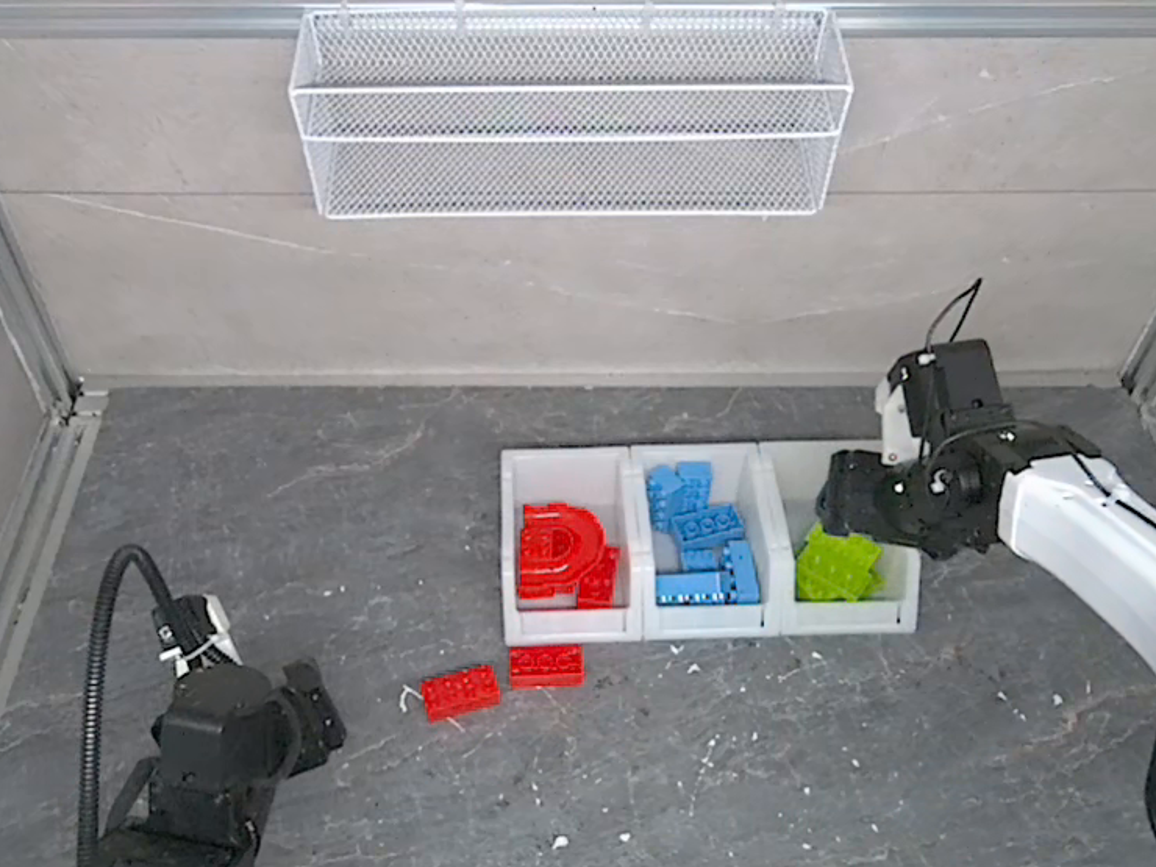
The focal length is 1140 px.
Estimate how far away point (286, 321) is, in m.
1.198
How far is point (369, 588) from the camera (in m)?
1.059
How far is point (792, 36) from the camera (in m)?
0.939
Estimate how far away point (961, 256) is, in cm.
114.6
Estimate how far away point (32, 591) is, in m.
1.085
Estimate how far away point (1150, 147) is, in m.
1.061
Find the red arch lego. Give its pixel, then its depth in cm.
(564, 552), 103.5 cm
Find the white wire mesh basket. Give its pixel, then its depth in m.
(483, 97), 0.925 m
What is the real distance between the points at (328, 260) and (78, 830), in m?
0.693
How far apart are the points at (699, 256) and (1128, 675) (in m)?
0.561
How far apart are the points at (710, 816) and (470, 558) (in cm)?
33.2
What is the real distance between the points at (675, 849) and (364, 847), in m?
0.248
